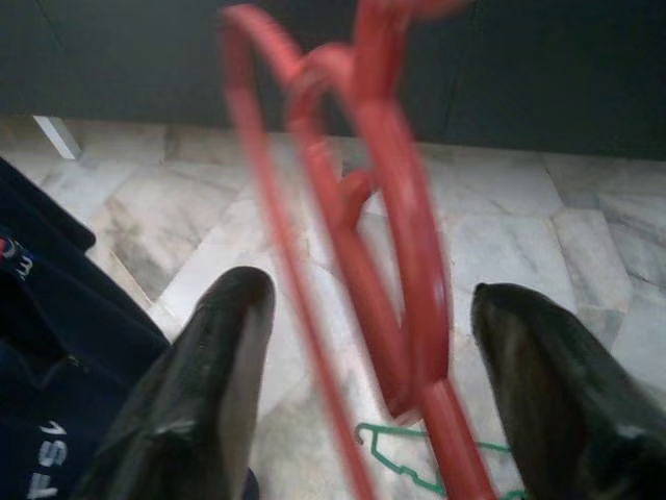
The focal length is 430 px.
What's the range from the camera to the surface at (504, 217)?
Answer:
106.3 centimetres
What's the range from the camera to the surface at (415, 475)?
Answer:
72.4 centimetres
What's the range from the camera to the surface at (185, 253)?
Answer:
100.7 centimetres
What's the range from the camera to the surface at (501, 381)?
Answer:
9.0 centimetres
What's the range from the camera to the surface at (634, 213)?
Answer:
106.5 centimetres
